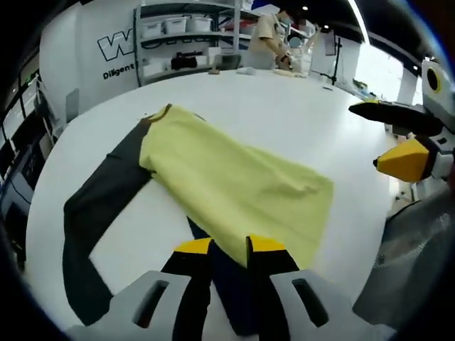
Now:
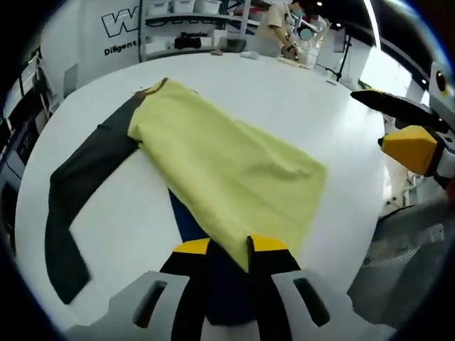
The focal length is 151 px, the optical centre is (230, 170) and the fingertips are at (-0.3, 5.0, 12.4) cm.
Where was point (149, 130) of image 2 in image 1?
[162, 160]
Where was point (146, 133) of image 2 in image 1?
[158, 163]
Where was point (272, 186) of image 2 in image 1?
[284, 206]
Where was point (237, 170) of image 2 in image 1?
[250, 194]
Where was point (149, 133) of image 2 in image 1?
[162, 164]
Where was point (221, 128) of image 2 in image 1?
[230, 153]
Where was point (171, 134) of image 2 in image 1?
[183, 164]
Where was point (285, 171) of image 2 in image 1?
[294, 190]
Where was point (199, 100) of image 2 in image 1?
[205, 126]
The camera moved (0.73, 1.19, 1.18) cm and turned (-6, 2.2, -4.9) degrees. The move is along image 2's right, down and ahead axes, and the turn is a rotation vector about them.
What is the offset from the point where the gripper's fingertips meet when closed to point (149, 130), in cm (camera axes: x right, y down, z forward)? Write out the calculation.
In image 1: (162, 160)
Lens distortion: too large to triangulate
Estimated depth: about 16.6 cm
Right of the camera: about -10.2 cm
Down from the camera: about -5.0 cm
Offset = (right, down, depth) - fingertips = (-10.2, -5.0, 16.6) - (-0.3, 5.0, 12.4) = (-9.9, -10.0, 4.2) cm
Would closing now pinch that exact spot? no
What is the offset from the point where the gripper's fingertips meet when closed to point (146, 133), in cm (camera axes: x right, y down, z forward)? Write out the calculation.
In image 1: (158, 163)
Lens distortion: too large to triangulate
Estimated depth: about 16.1 cm
Right of the camera: about -10.4 cm
Down from the camera: about -4.4 cm
Offset = (right, down, depth) - fingertips = (-10.4, -4.4, 16.1) - (-0.3, 5.0, 12.4) = (-10.1, -9.4, 3.7) cm
Would closing now pinch that exact spot? no
